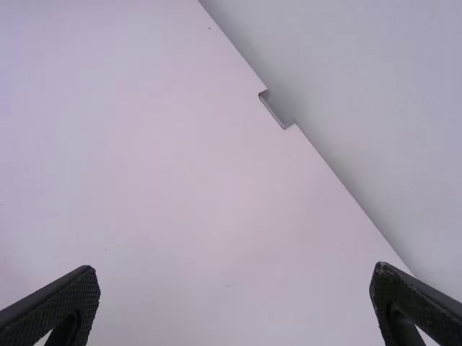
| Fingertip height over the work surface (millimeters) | 165 |
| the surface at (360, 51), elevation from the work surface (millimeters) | 120 |
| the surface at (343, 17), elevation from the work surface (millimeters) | 130 |
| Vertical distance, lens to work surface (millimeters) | 253 |
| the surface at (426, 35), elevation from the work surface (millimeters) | 179 |
